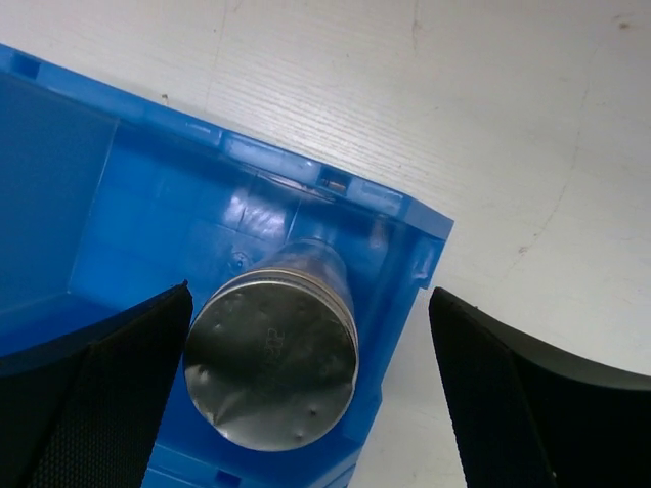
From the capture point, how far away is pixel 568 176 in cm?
26.7

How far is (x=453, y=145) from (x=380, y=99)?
0.058m

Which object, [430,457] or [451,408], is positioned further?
[430,457]

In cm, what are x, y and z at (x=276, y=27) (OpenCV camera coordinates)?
(-3.2, -14.4, 26.6)

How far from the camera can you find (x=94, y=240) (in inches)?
11.07

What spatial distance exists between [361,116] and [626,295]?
22.0 centimetres

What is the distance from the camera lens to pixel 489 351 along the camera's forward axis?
0.307 feet

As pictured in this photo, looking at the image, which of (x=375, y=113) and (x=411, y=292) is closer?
(x=411, y=292)

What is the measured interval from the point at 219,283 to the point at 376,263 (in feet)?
0.362

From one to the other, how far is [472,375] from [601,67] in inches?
10.19

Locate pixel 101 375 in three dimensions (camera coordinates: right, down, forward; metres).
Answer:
(-0.051, 0.030, 0.091)

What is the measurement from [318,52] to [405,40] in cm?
5.8

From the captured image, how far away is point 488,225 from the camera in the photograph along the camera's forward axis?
0.272 metres

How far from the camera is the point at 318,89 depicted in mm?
269

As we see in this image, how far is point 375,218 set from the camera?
0.271 m

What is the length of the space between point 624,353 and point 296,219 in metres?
0.248

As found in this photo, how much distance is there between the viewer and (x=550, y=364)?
78 millimetres

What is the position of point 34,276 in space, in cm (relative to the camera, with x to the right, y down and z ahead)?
(-18.1, 2.0, 24.6)

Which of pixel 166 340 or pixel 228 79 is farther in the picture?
pixel 228 79

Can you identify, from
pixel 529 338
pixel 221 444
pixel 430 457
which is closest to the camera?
pixel 529 338

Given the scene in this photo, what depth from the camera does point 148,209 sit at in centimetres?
27.8

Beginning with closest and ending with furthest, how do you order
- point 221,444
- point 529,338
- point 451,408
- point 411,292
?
point 529,338, point 451,408, point 221,444, point 411,292

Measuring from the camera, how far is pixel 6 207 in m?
0.209
